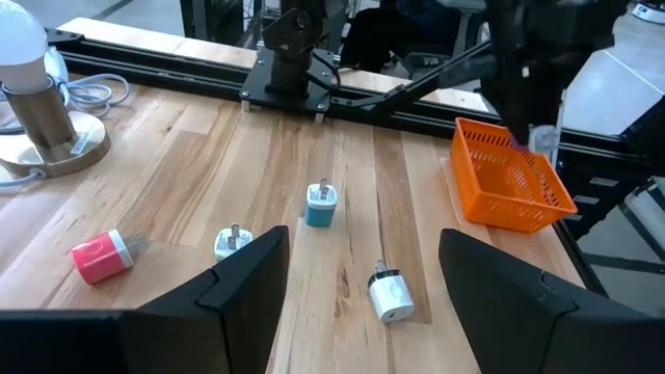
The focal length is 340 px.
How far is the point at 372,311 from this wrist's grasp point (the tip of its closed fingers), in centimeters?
20.8

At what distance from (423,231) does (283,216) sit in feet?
0.52

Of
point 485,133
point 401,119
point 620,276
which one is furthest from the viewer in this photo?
point 620,276

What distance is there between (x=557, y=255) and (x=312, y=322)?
298 mm

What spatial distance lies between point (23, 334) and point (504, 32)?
0.38m

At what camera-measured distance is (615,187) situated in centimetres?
57.3

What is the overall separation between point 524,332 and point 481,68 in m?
0.32

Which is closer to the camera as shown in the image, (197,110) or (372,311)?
(372,311)

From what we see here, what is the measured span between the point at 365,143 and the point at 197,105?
0.25 metres

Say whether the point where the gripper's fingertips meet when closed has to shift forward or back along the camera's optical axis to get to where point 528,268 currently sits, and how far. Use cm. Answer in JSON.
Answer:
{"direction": "back", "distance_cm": 3.3}

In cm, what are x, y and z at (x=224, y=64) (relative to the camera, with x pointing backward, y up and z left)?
(-54.9, 20.5, 18.0)

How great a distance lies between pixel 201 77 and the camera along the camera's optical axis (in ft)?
1.68

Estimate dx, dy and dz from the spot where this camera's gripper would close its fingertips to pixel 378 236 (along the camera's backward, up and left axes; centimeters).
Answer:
(-25.2, -3.0, -3.7)

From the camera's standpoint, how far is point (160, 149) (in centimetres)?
40.3

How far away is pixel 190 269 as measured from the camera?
0.30 m

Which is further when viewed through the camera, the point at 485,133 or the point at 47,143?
the point at 485,133

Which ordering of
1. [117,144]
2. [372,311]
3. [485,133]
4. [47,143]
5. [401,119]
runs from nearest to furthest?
[372,311], [47,143], [117,144], [485,133], [401,119]

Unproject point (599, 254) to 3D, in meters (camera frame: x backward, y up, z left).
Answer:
(-1.502, -0.288, -1.192)

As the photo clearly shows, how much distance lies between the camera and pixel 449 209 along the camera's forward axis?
41.3 cm

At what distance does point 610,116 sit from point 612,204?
78.07 inches

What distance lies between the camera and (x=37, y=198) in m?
0.32

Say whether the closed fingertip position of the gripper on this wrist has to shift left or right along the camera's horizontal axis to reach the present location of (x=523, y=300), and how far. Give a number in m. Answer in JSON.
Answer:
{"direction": "right", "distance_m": 0.028}

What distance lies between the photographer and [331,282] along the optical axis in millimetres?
311

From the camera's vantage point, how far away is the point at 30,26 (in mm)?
293

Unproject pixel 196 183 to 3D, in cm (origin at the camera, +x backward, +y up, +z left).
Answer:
(-37.3, 0.8, 15.3)

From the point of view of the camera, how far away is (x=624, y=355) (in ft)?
0.15
